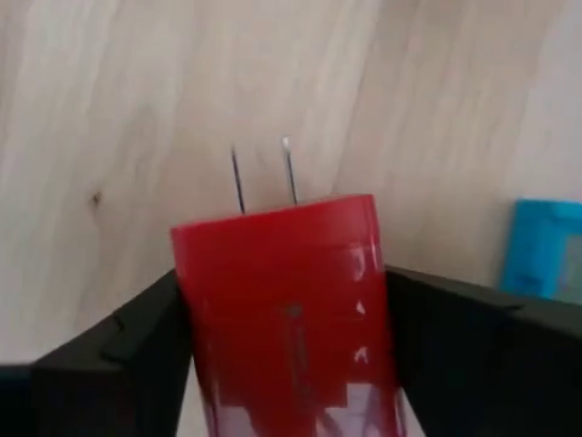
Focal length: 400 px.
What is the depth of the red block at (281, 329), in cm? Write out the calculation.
Actual size ≈ 4.3 cm
Opposite edges: (194, 343), (387, 314)
Apparent size = √((387 − 194)² + (343 − 314)²) = 195 px
Depth = focal length × actual size ÷ apparent size = 400 × 4.3 ÷ 195 = 8.8 cm
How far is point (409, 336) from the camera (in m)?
0.08
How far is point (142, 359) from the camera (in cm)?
6.4
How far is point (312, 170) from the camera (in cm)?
11.3
